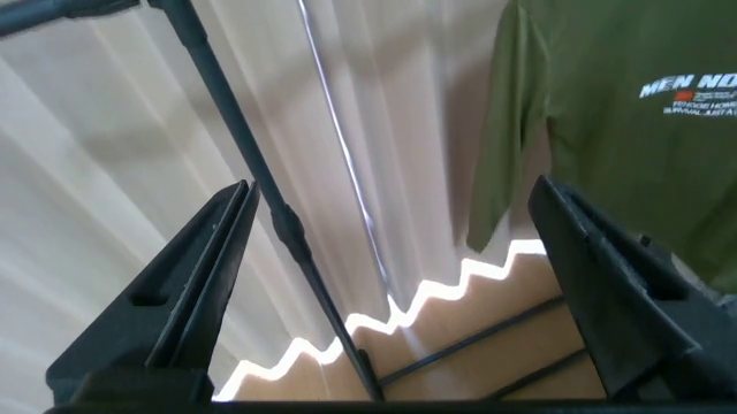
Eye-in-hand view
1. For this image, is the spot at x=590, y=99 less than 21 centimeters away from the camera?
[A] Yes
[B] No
B
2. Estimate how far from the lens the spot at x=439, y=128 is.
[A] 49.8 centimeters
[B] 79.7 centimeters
B
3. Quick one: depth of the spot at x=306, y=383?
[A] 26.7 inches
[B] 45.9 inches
B
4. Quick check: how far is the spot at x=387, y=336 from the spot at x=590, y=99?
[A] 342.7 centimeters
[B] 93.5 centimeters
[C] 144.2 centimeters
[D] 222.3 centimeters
B
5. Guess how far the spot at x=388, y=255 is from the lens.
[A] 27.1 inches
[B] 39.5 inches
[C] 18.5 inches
B
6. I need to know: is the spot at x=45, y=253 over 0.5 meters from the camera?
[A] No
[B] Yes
B
